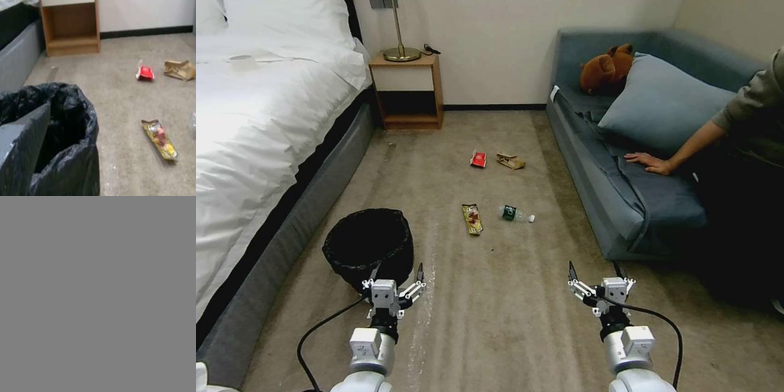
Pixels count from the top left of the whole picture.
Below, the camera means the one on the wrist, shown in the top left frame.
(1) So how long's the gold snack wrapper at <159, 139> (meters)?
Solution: 0.184 meters
